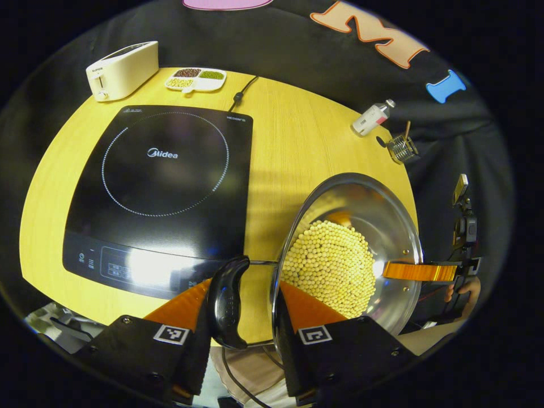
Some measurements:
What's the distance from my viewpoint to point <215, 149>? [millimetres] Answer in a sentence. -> Along the camera's viewing axis, point <215, 149> is 253 mm out.
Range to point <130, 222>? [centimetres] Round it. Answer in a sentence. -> Point <130, 222> lies at roughly 17 cm from the camera.
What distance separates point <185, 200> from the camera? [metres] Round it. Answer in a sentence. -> From where the picture was taken, point <185, 200> is about 0.21 m away.
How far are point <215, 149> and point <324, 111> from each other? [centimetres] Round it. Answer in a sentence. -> Taking depth into account, point <215, 149> and point <324, 111> are 40 cm apart.
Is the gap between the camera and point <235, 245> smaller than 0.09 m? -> nope
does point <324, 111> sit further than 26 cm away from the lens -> yep
